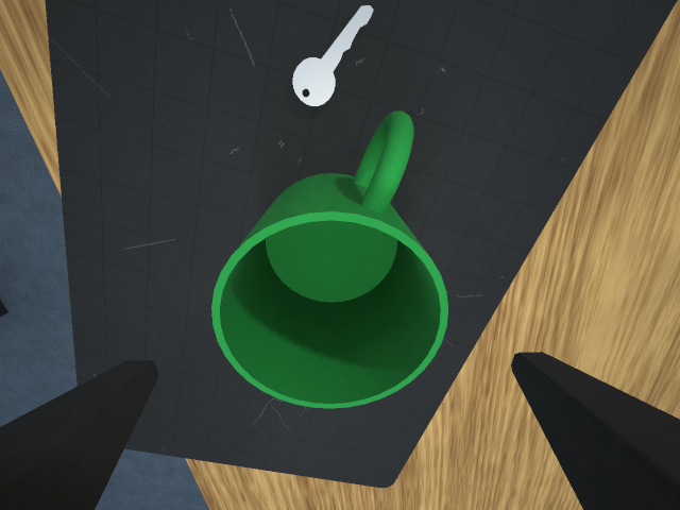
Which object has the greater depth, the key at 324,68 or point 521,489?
Point 521,489

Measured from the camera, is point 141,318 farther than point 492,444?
No

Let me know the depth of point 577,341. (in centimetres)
Approximately 23.3 centimetres

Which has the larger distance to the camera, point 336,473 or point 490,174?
Point 336,473

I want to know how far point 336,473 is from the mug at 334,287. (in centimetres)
Approximately 21.3 centimetres

